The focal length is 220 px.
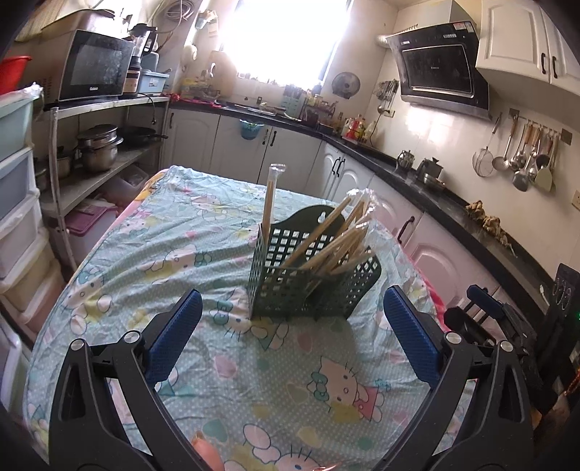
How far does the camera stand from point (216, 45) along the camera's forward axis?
149.5 cm

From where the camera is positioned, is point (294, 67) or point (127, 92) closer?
point (127, 92)

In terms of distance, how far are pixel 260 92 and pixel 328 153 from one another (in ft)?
3.27

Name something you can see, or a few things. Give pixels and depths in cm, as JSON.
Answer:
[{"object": "dark green perforated utensil basket", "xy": [312, 279], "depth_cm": 28.3}, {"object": "Hello Kitty cloth", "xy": [152, 254], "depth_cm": 33.3}, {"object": "black counter", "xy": [435, 203], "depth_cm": 62.2}]

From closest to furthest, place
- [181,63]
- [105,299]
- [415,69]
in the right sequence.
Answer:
[105,299]
[415,69]
[181,63]

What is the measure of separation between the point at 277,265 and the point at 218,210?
0.847ft

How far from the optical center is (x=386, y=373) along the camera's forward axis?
269 millimetres

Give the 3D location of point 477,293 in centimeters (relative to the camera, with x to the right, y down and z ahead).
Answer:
(21.6, 7.2, 18.2)

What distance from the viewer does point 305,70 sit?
1.83 metres

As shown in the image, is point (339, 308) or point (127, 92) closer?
point (339, 308)

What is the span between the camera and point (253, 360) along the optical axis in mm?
247

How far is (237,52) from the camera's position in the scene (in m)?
1.63

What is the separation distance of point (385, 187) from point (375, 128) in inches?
49.06

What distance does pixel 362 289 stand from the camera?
32.1 cm

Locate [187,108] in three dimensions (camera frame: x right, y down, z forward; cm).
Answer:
(-75.2, -91.0, 134.7)

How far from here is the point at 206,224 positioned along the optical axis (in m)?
0.46

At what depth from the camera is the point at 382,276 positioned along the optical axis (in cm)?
48.6

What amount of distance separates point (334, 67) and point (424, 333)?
2.44 meters
